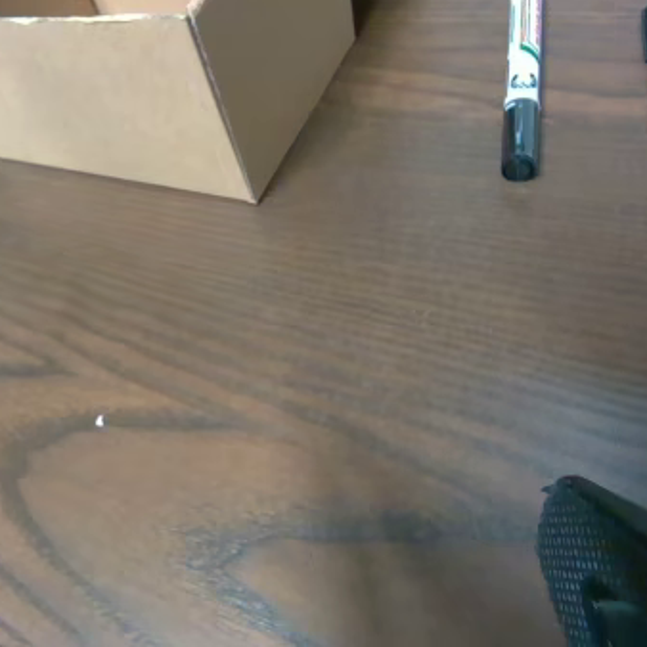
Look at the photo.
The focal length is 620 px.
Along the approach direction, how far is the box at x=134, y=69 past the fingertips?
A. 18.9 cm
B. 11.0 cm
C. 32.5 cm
A
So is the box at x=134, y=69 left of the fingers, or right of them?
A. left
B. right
A
